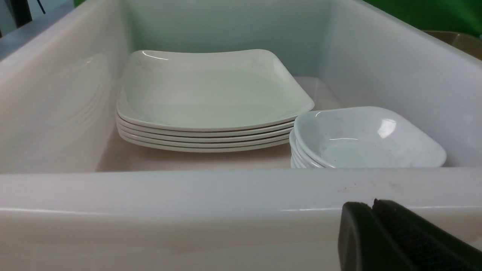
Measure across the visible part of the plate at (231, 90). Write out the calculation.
Real size ≈ 22.3 cm
Opposite edges: (119, 91), (303, 90)
Size in pixels = √((303 - 119)² + (91 - 90)²) = 184 px
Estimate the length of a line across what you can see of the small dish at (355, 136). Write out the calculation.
Real size ≈ 11.9 cm
Opposite edges: (295, 137), (429, 137)
Size in pixels = 429 - 295 = 134 px
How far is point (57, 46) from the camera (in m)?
0.28
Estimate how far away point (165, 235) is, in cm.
10.8
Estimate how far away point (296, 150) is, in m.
0.30
